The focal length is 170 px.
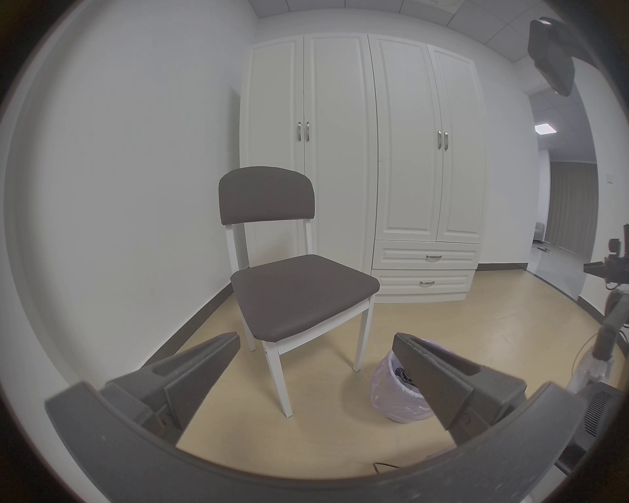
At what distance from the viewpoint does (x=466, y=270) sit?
3.034 ft

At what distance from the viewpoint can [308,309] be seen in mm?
371

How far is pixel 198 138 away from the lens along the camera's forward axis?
2.499 ft

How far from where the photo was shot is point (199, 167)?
2.676 ft

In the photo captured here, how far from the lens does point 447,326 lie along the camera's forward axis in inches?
31.49

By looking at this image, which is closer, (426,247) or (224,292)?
(426,247)

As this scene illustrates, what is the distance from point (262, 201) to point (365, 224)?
592 mm

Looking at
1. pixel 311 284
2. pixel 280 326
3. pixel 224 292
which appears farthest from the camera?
pixel 224 292

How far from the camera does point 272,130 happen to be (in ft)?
2.698

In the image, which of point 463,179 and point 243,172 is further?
point 463,179

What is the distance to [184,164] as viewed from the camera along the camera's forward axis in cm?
70.4

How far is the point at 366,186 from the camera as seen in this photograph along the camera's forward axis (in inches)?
34.26

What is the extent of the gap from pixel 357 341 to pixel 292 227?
2.362 ft

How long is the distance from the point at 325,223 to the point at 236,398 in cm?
93.8

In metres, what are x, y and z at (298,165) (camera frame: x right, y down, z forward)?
(-0.087, -0.477, 0.875)

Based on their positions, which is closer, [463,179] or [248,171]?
[248,171]

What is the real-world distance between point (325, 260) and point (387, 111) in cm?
87.9

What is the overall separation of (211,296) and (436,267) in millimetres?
1469

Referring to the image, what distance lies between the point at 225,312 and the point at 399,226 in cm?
120.7

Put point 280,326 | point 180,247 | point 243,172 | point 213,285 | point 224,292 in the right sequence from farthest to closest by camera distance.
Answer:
point 224,292 > point 213,285 > point 180,247 > point 243,172 > point 280,326

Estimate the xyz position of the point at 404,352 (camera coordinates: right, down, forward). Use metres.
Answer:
(0.048, 0.053, 0.076)

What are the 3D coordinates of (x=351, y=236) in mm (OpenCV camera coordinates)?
(212, -88, 968)

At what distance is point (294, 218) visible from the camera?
684 mm
